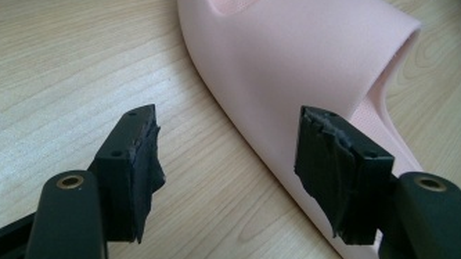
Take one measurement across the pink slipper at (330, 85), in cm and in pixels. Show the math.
Actual span ≈ 10.6 cm
Edge pixels: (253, 148), (411, 20)
Apparent span = √((411 − 253)² + (148 − 20)²) = 203 px
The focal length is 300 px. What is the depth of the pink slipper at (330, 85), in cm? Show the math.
Depth = focal length × actual span ÷ apparent span = 300 × 10.6 ÷ 203 = 15.7 cm
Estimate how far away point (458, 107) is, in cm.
30.3
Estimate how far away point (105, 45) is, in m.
0.173
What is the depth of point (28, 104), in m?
0.147
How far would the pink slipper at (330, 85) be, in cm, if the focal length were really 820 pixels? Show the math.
Depth = focal length × actual span ÷ apparent span = 820 × 10.6 ÷ 203 = 42.8 cm
